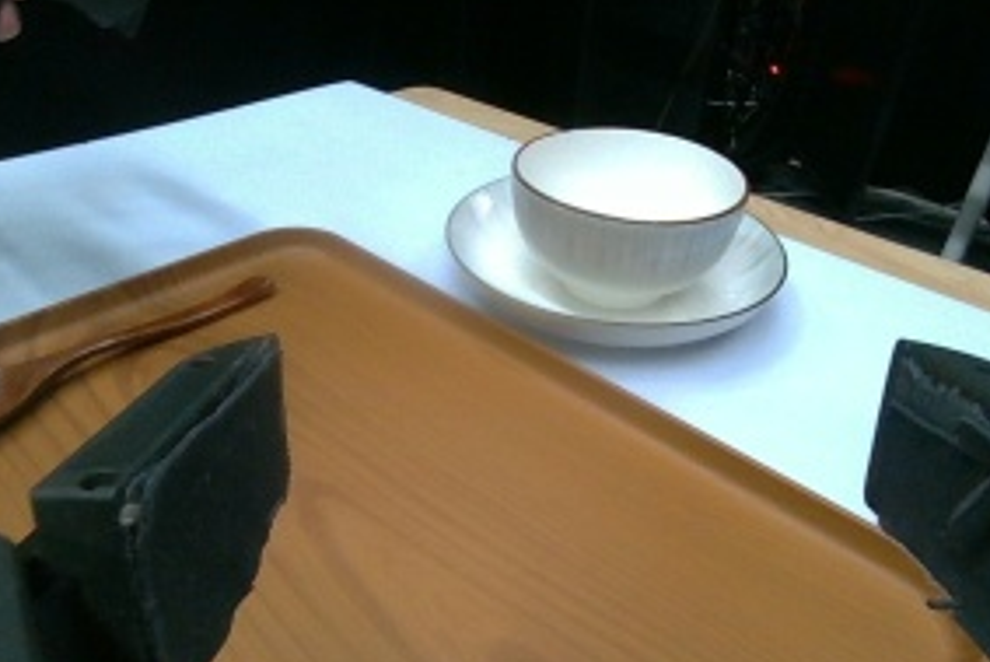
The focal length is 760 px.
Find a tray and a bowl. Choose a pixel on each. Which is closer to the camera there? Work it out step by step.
Tray: pixel (561, 593), depth: about 24.9 cm
Bowl: pixel (631, 197), depth: about 41.3 cm
Depths: 24.9 < 41.3
Closer to the camera: tray
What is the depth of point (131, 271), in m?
0.407
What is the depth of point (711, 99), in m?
1.939
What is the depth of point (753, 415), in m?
0.337
